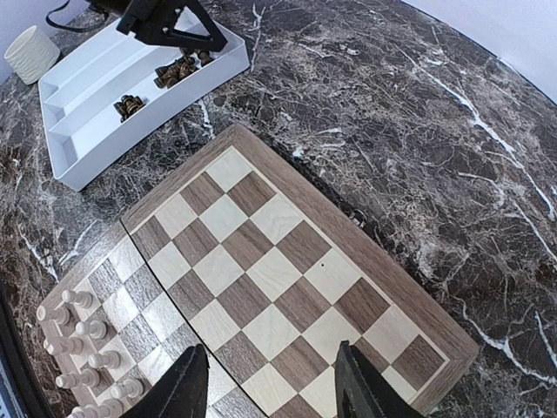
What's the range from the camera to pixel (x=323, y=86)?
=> 306 mm.
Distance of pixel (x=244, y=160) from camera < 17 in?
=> Yes.
